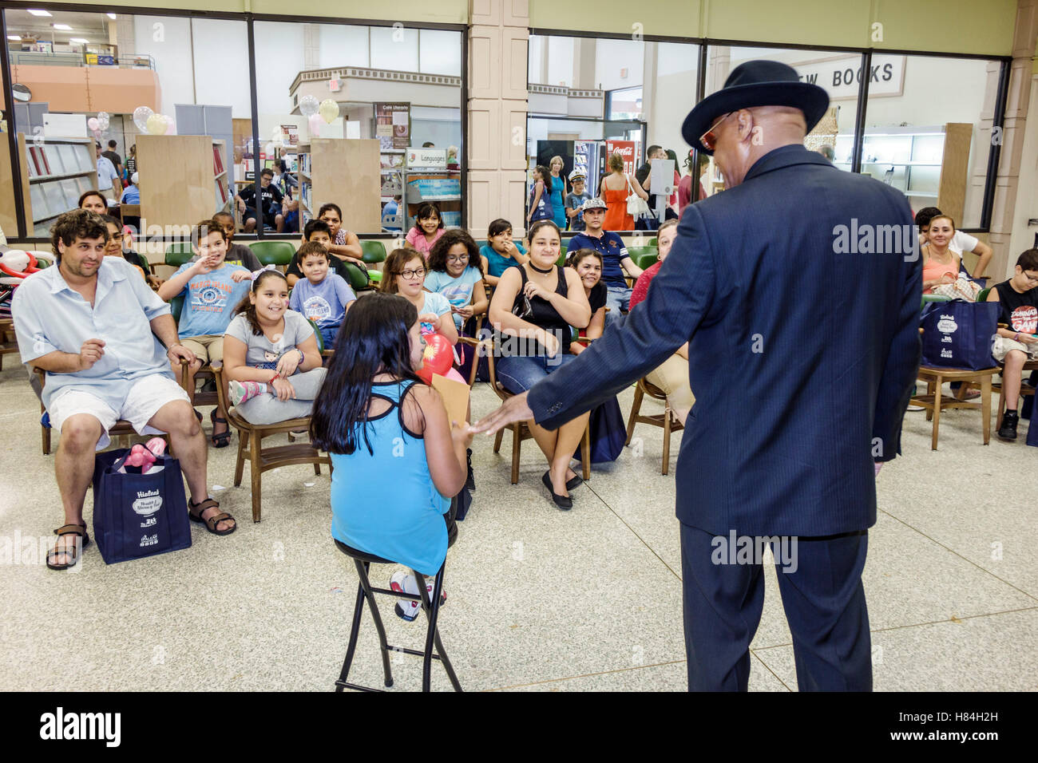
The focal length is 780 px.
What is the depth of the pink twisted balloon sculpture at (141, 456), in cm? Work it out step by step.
Edges: (124, 460), (156, 460)
Real size ≈ 12.5 cm
Size in pixels = 156 − 124 = 32 px
Depth = focal length × real size ÷ size in pixels = 780 × 12.5 ÷ 32 = 304.7 cm
